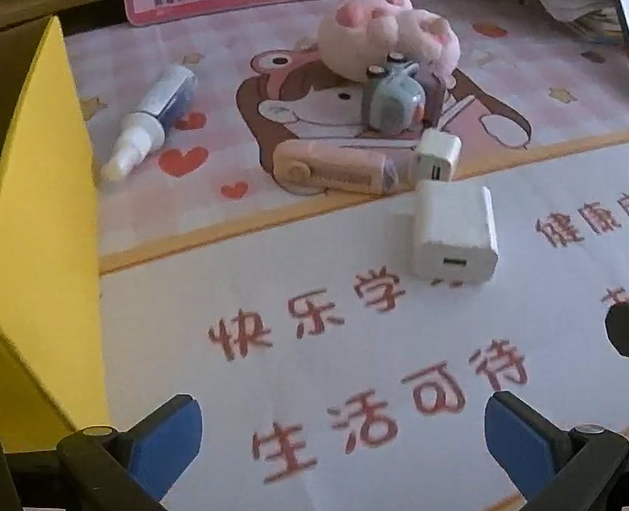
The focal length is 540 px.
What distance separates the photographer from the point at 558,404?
231 millimetres

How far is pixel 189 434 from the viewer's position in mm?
127

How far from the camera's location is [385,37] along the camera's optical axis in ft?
1.236

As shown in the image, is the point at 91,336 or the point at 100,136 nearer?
the point at 91,336

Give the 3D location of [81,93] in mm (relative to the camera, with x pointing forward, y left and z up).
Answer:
(433, 205, 142)

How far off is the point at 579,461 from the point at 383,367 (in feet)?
0.562

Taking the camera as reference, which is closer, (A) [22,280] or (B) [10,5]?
(A) [22,280]

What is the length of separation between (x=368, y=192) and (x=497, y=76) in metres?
0.214

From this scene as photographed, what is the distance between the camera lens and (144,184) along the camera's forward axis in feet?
1.124

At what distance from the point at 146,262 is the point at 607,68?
1.559ft

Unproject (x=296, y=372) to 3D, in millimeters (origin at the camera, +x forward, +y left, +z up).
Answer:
(247, 9, -54)

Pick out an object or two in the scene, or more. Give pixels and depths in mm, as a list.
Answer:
- open yellow cardboard box (34, 235): 181 mm
- large white square charger block (453, 231): 272 mm
- pink tube-shaped case (327, 167): 323 mm

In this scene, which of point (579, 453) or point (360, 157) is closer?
point (579, 453)

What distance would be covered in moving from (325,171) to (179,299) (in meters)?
0.116

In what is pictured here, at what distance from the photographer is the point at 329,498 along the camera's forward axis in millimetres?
205

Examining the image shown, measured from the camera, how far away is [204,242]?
1.001 ft

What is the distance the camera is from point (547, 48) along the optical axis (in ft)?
1.642

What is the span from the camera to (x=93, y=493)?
7.3 cm
